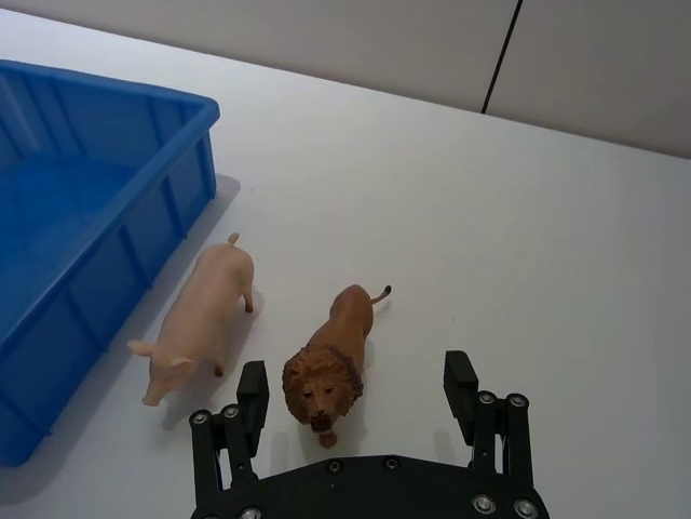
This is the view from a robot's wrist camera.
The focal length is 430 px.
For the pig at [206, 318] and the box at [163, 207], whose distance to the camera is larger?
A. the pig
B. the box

B

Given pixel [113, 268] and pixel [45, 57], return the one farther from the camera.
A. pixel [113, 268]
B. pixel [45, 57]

B

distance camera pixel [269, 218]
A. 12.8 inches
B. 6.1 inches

A

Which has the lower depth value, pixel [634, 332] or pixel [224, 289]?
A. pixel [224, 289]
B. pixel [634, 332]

A

